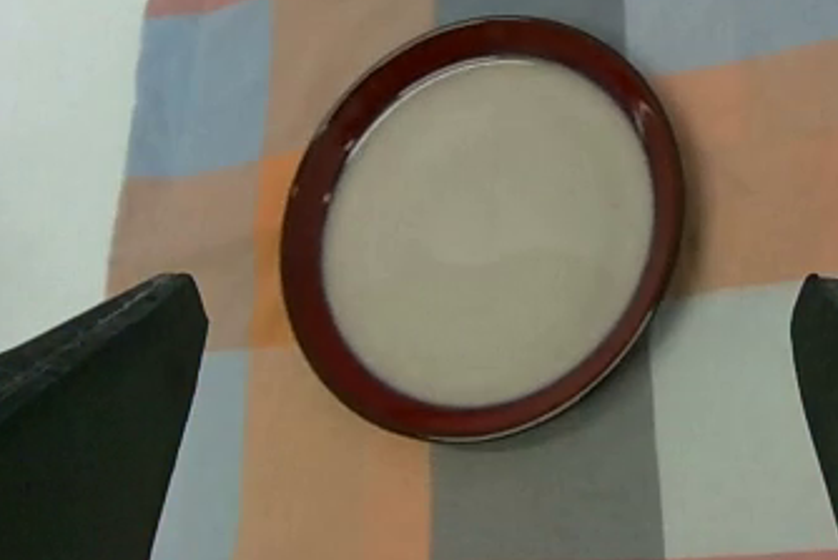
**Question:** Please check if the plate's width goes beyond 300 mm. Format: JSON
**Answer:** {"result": false}

